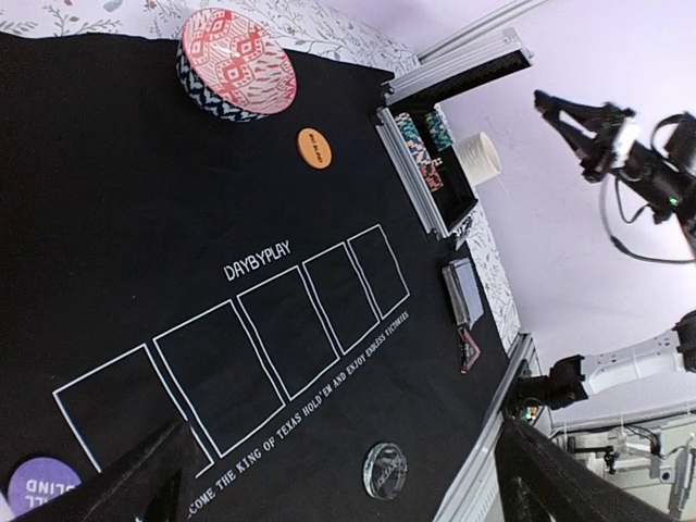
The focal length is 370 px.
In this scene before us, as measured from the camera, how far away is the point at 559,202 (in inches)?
28.93

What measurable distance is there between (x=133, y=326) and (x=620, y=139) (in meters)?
0.442

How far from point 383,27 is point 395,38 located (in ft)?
0.197

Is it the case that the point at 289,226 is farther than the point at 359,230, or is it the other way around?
the point at 359,230

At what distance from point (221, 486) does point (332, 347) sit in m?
0.160

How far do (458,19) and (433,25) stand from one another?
65mm

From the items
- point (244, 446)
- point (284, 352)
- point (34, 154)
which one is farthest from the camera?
point (284, 352)

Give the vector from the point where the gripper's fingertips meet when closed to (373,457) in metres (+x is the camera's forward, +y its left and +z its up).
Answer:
(0.234, -0.028, -0.145)

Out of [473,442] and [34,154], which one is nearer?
[34,154]

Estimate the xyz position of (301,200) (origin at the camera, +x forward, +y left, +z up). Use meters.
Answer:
(0.359, 0.042, 0.055)

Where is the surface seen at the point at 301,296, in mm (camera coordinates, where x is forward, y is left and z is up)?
(325, 38, -35)

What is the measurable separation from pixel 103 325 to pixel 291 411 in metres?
0.160

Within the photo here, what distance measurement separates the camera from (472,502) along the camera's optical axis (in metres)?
0.440

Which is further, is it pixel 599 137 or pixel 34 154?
pixel 599 137

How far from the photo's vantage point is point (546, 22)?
0.645 metres

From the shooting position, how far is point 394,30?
2.222 feet

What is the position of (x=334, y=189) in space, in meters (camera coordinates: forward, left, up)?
(0.402, 0.012, 0.073)

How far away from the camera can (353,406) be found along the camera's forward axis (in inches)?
13.07

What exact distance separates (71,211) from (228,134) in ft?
0.527

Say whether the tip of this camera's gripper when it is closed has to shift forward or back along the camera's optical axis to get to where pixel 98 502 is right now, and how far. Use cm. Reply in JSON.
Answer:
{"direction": "back", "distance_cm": 4.4}

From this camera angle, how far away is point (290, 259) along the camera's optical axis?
0.327 m

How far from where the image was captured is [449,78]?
1.437 feet

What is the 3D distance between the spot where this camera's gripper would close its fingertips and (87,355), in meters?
0.176

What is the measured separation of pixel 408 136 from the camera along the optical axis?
50.7 centimetres

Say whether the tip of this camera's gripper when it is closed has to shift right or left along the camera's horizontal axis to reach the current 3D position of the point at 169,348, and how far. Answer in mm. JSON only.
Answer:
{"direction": "left", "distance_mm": 117}

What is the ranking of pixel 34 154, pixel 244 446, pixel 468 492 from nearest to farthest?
pixel 34 154 → pixel 244 446 → pixel 468 492

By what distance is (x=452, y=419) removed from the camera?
0.457 m
